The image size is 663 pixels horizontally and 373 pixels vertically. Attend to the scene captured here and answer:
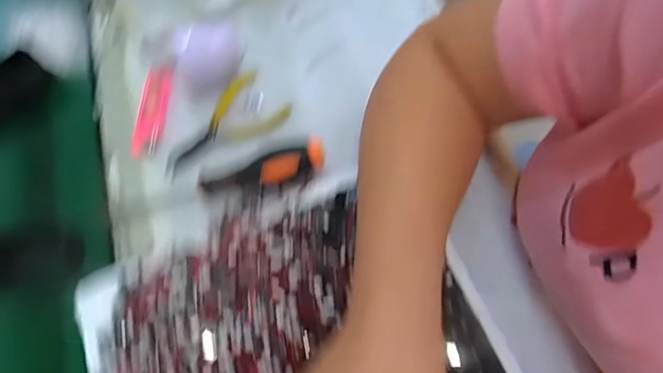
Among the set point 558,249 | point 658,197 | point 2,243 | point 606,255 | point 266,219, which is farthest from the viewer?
point 2,243

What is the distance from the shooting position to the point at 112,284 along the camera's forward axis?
13.39 inches

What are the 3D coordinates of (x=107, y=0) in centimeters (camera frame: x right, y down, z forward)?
(-22.6, -18.7, 44.8)

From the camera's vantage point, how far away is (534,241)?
0.30 metres

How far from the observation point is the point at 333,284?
31.3 centimetres

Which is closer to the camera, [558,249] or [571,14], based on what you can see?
[571,14]

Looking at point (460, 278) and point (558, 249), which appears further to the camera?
point (460, 278)

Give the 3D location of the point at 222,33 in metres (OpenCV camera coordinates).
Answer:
(-0.099, -0.138, 0.402)

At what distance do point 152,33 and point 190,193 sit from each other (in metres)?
0.16

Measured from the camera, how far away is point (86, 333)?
1.083ft

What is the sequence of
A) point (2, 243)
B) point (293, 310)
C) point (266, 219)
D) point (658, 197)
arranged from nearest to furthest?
point (658, 197) → point (293, 310) → point (266, 219) → point (2, 243)

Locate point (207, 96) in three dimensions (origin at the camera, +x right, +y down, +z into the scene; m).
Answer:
(-0.110, -0.080, 0.394)

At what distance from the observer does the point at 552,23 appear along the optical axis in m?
0.24

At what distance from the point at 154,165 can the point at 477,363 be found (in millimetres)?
299

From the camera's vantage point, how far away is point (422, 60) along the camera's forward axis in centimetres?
29.6

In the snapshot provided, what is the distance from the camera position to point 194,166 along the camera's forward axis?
37.8 cm

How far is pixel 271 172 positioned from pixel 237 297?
103 millimetres

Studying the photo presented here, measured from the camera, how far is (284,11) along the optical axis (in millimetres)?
424

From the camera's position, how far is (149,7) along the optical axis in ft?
1.37

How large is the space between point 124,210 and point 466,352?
29.4cm

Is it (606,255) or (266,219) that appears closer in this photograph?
(606,255)

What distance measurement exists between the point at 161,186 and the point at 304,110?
13.9 centimetres

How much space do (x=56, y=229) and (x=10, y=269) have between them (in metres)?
0.05
